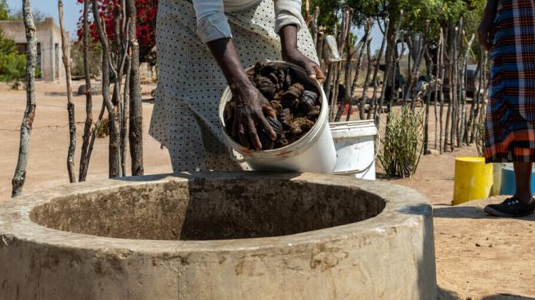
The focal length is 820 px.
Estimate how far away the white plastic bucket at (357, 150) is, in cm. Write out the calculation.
Edges: (358, 120), (358, 178)
True size ≈ 34.0 cm
Apparent size = 178 − 120 = 58 px
Depth = focal length × true size ÷ apparent size = 820 × 34.0 ÷ 58 = 480.7 cm
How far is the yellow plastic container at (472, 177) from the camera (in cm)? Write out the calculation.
Edges: (466, 156), (466, 203)
True size ≈ 30.1 cm
Apparent size = 203 − 156 = 47 px
Depth = focal length × true size ÷ apparent size = 820 × 30.1 ÷ 47 = 525.1 cm
